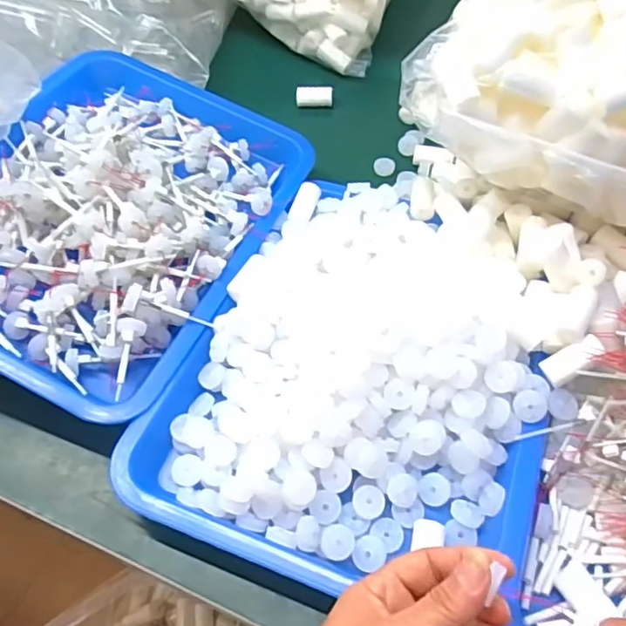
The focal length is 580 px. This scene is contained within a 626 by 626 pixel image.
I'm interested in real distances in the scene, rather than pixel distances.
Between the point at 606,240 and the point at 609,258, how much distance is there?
15mm

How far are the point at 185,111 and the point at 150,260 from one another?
20.2cm

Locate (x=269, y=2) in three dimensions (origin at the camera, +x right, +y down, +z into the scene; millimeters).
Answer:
(-51, -366, 685)

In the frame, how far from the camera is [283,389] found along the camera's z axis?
0.400 m

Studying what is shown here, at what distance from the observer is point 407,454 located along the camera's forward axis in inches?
15.11

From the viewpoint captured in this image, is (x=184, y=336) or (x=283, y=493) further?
(x=184, y=336)

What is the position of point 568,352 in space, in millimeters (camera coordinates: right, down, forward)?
(170, 26, 388)

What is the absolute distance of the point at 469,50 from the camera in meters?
0.398

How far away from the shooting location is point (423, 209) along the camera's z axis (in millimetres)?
495

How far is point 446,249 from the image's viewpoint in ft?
1.520

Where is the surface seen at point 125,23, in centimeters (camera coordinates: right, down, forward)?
(-21.0, -32.4, 64.9)

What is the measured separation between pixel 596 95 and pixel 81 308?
0.396 m

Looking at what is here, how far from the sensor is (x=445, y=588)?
0.270m

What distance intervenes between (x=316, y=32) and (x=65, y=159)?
0.358 m

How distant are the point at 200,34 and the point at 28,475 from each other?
0.576m

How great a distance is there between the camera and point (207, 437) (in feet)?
1.307

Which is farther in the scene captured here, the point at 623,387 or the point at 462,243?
the point at 462,243

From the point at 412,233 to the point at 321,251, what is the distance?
0.078m

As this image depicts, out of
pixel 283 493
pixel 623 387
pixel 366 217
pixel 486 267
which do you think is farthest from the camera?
pixel 366 217

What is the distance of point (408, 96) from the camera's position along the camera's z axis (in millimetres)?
429

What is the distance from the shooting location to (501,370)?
0.386 meters

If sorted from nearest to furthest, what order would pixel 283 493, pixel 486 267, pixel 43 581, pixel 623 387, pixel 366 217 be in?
1. pixel 283 493
2. pixel 623 387
3. pixel 486 267
4. pixel 366 217
5. pixel 43 581

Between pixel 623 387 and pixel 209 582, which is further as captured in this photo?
pixel 623 387
